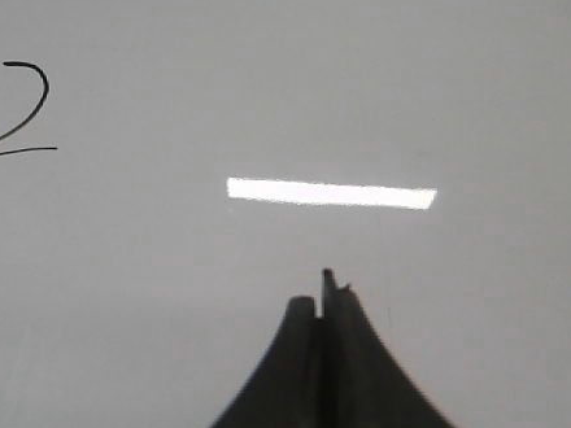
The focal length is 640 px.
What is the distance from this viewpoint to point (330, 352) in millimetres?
92

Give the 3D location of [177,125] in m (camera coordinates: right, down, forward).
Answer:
(-0.063, -0.051, 0.370)

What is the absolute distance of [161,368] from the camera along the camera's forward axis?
365 mm

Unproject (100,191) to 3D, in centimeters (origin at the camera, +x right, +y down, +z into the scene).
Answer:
(-10.5, -1.3, 36.9)

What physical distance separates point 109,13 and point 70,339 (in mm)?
186

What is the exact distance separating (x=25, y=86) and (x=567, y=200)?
1.049ft

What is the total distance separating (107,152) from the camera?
36.9 centimetres

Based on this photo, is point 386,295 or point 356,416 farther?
point 386,295

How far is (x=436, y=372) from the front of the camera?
1.202 ft

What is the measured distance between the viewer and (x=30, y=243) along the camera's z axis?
1.206 ft

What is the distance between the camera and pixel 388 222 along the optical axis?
368 millimetres

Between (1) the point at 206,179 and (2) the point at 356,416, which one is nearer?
(2) the point at 356,416

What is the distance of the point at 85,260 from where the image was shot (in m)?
0.367

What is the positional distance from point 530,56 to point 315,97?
13.1cm

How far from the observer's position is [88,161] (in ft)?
1.211

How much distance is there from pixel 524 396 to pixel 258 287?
0.162m

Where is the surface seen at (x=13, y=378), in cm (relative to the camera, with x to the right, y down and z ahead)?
(-14.7, 8.8, 36.5)

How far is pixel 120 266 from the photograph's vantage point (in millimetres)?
367

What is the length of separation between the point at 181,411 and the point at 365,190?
160mm

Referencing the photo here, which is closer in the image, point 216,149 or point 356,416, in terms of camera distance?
point 356,416

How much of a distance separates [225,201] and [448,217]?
0.424 ft
